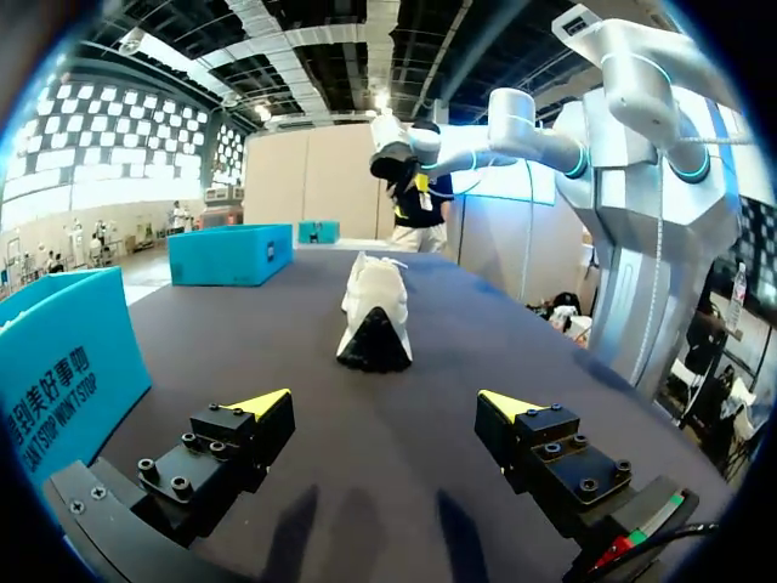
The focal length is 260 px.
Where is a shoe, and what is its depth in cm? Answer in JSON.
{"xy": [373, 343], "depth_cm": 27.9}
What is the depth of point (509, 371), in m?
0.30
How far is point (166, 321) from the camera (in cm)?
34.5
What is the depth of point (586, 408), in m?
0.21
